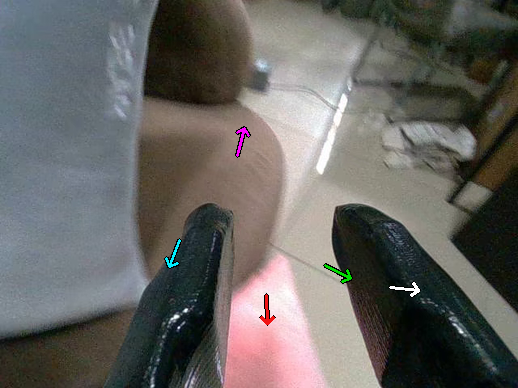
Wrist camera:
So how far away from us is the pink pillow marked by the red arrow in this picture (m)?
0.454

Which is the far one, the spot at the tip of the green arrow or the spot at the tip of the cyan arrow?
spot at the tip of the green arrow

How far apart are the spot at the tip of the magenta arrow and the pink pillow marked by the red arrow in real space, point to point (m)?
0.361

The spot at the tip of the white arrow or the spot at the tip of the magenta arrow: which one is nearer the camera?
spot at the tip of the white arrow

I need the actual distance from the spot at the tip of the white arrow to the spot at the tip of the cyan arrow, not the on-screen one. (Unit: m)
0.048

